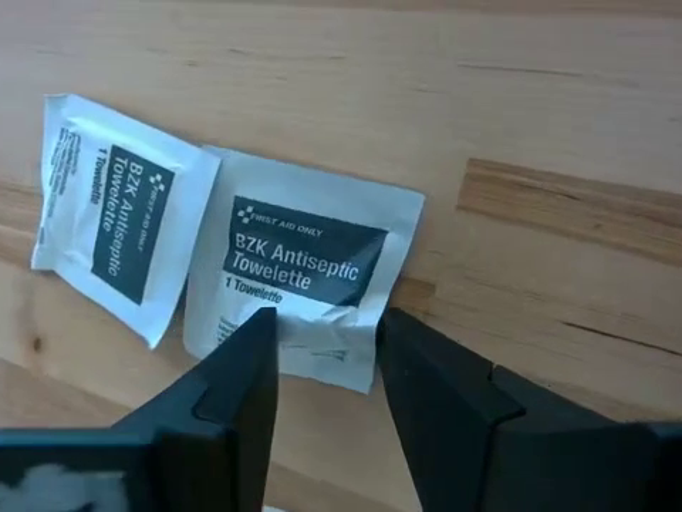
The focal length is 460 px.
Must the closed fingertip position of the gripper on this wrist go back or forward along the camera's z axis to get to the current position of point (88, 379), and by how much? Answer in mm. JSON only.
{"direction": "forward", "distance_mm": 19}

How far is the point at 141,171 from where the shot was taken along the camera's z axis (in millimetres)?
112

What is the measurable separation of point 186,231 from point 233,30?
4.9 cm

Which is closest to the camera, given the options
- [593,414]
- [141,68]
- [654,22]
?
[593,414]

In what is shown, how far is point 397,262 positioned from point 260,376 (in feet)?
0.147

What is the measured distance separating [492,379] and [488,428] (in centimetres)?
1.1

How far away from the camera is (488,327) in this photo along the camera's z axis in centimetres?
10.6

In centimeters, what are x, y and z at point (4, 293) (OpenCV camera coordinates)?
(-10.2, 1.1, 13.0)

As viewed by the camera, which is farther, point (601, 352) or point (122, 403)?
point (122, 403)

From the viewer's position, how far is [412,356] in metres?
0.087

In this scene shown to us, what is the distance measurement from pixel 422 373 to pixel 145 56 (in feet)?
0.324

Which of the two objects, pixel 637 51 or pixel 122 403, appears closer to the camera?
pixel 637 51

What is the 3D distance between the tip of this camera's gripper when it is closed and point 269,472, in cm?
4.6

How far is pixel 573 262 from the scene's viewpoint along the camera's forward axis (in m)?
0.101

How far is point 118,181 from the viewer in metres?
0.114

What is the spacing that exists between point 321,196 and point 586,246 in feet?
0.185

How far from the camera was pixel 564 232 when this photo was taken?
10.0cm

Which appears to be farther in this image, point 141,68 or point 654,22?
point 141,68

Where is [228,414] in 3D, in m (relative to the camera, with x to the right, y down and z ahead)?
(-0.015, 0.021, 0.059)

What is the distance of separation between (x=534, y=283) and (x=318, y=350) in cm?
5.0

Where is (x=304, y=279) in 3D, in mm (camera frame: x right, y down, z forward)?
(-9, 6, 110)

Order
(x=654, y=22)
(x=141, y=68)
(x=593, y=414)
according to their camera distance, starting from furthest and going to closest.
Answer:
1. (x=141, y=68)
2. (x=654, y=22)
3. (x=593, y=414)

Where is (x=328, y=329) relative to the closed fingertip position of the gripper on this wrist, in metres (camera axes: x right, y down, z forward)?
(-0.003, 0.000, 0.000)

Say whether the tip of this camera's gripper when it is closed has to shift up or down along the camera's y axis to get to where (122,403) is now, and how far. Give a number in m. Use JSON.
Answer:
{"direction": "down", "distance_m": 0.025}

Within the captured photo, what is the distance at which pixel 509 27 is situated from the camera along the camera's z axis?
0.096m

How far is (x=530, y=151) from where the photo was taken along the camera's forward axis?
0.099 m

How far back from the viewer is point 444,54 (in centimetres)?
9.9
